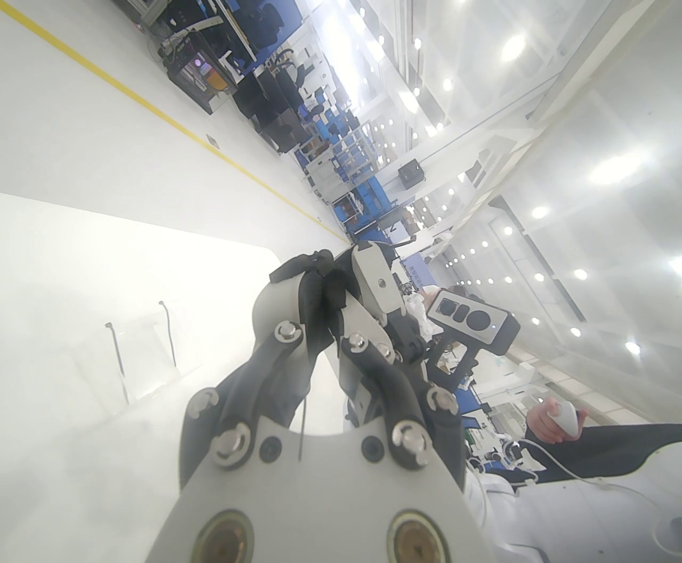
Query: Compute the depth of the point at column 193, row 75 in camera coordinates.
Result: approximately 228.7 centimeters
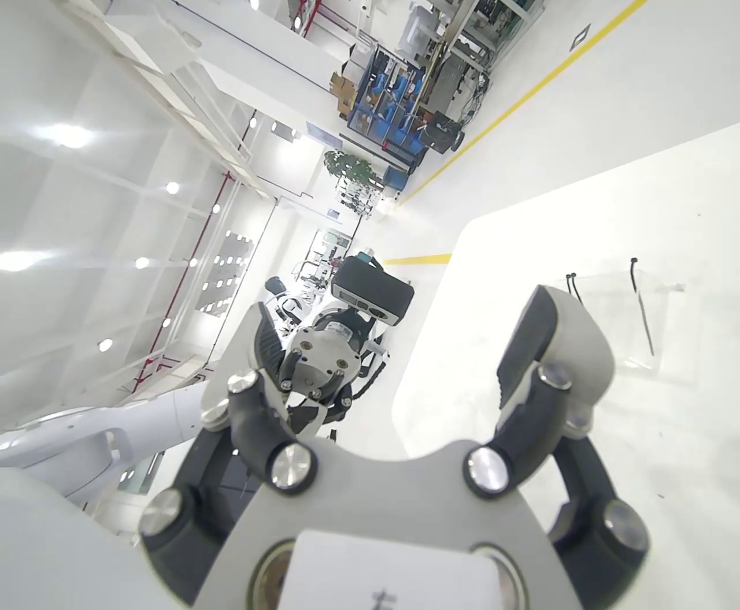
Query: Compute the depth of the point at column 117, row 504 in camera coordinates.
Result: approximately 445.0 centimeters
